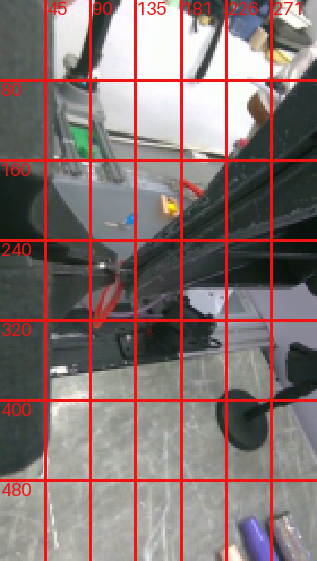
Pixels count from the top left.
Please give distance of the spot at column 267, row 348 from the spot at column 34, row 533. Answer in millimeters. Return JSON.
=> {"result_mm": 586}
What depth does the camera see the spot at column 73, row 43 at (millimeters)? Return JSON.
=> {"result_mm": 1960}
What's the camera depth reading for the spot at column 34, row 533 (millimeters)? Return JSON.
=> {"result_mm": 404}
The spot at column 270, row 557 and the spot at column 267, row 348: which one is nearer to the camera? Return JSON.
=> {"result": "spot at column 270, row 557"}
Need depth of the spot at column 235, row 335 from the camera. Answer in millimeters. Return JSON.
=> {"result_mm": 767}
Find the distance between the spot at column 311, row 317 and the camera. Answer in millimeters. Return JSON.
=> {"result_mm": 732}
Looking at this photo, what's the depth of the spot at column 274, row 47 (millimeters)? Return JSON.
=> {"result_mm": 2543}
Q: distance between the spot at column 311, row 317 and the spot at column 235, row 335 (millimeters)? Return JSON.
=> {"result_mm": 168}
